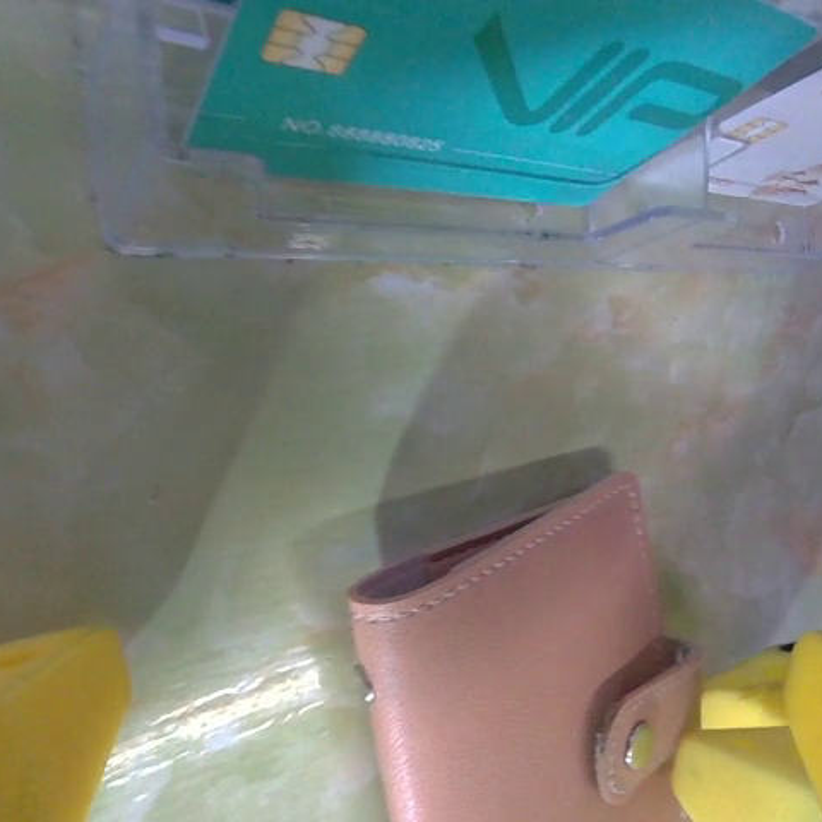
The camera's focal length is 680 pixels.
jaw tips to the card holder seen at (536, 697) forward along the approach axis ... 15mm.
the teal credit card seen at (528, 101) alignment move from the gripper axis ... 11mm to the right, 64mm up.
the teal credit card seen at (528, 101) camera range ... 103mm.
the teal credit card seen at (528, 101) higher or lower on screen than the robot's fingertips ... Higher.
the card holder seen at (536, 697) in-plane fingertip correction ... 16mm to the right, 36mm down.
